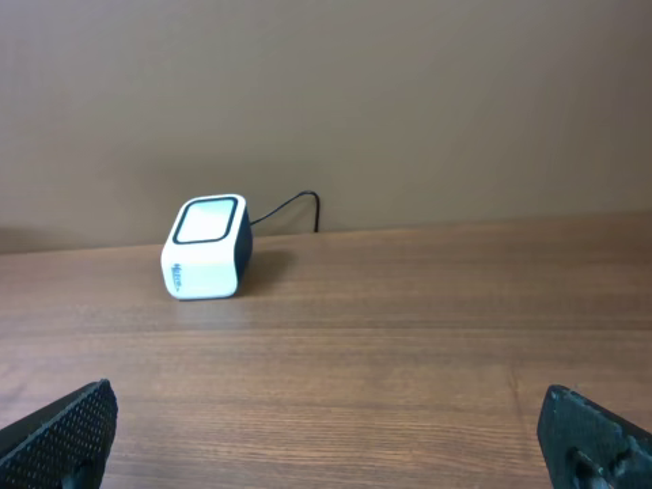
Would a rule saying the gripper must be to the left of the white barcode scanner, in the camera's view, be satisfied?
No.

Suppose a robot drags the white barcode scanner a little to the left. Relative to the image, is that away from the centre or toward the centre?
Away from the centre.

